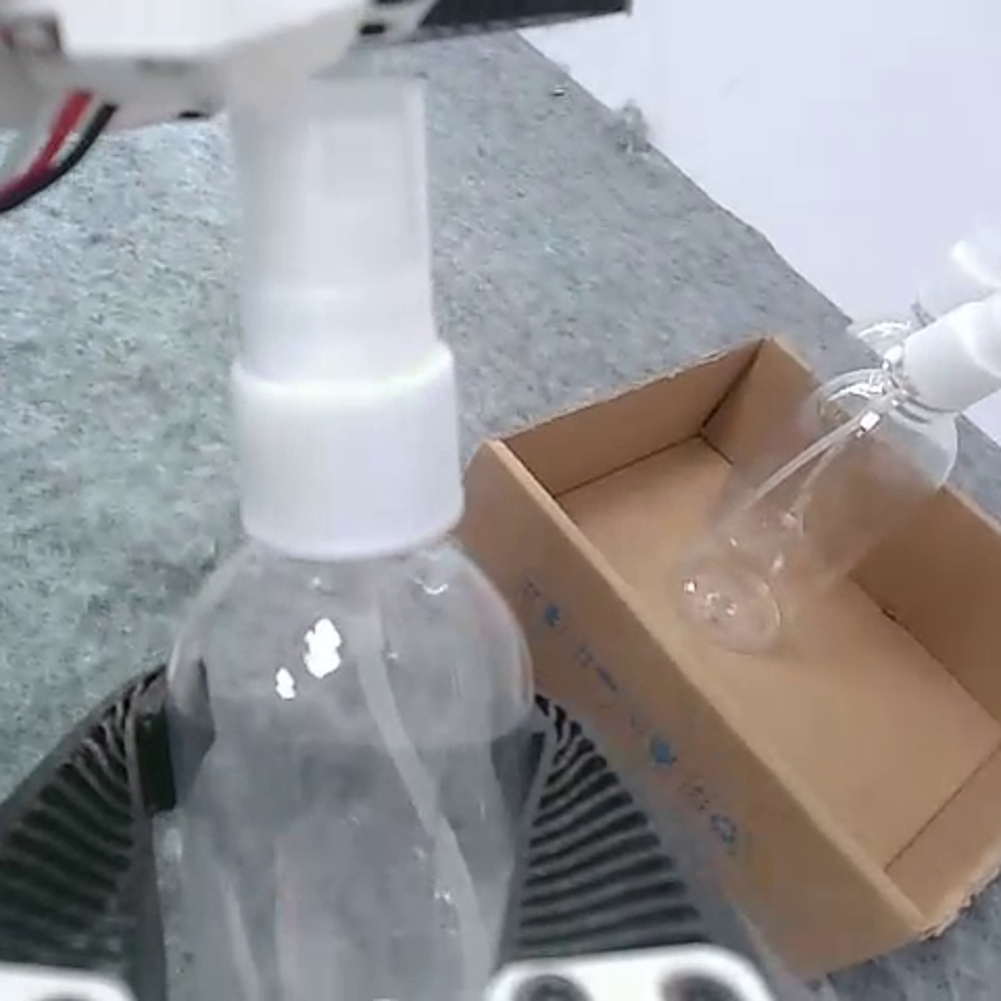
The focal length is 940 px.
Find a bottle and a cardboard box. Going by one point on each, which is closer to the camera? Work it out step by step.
Bottle: pixel (866, 453), depth ~ 26.5 cm
Cardboard box: pixel (853, 770), depth ~ 29.4 cm
Comparison: 26.5 < 29.4
Answer: bottle
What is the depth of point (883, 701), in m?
0.32
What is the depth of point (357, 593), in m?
0.10
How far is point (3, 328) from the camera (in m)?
0.31
